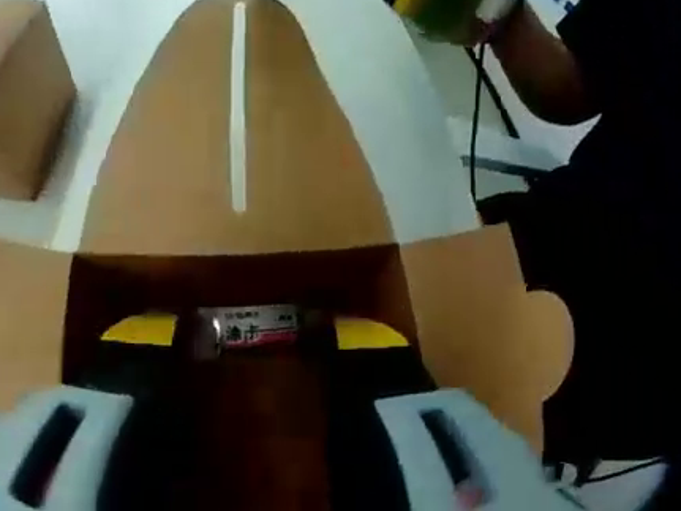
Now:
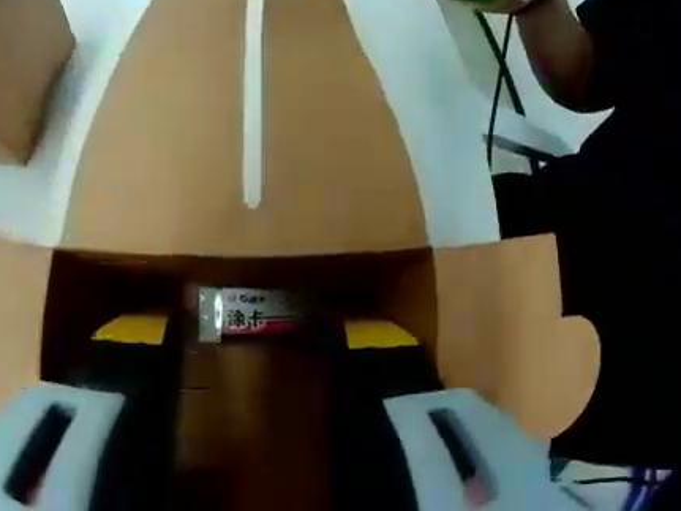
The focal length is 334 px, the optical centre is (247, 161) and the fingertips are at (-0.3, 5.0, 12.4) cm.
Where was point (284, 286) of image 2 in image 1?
[272, 296]
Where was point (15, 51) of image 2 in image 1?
[26, 97]
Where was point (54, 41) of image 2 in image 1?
[59, 92]
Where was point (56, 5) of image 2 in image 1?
[60, 59]
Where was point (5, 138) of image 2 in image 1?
[17, 173]
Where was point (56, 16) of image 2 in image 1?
[60, 69]
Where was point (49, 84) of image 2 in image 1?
[54, 131]
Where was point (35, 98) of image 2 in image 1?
[42, 142]
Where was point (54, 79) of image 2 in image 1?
[59, 127]
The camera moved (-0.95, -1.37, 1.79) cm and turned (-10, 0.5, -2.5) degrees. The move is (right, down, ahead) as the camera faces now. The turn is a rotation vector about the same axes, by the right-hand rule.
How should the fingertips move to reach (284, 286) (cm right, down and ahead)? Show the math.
Same point in image 1: (272, 296)
Lens distortion: small
With the camera's turn undone = (272, 296) rotated by (10, -0.5, 2.5) degrees = (263, 233)
Disparity in y = 233 - 286 = -53 px
Pixels from centre = 233 - 161 = 72 px
Depth = (focal length × move down - pixels from centre × move ahead) / disparity = (334 × (-1.37) - 72 × 1.79) / (-53) = (-457.58 - 128.88) / (-53) = -586.46 / (-53) = 11.1 cm
Right of the camera ≈ 1.3 cm
Down from the camera ≈ 4.4 cm
From the fingertips = (right, down, depth) - fingertips = (1.3, 4.4, 11.1) - (-0.3, 5.0, 12.4) = (1.6, -0.6, -1.3) cm
Would closing now pinch that exact spot? yes
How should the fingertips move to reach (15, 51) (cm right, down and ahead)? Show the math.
Same point in image 1: (26, 97)
Lens distortion: too large to triangulate
Estimated depth ≈ 13.0 cm
Right of the camera ≈ -11.6 cm
Down from the camera ≈ -5.5 cm
From the fingertips = (right, down, depth) - fingertips = (-11.6, -5.5, 13.0) - (-0.3, 5.0, 12.4) = (-11.3, -10.5, 0.6) cm
Would closing now pinch that exact spot? no
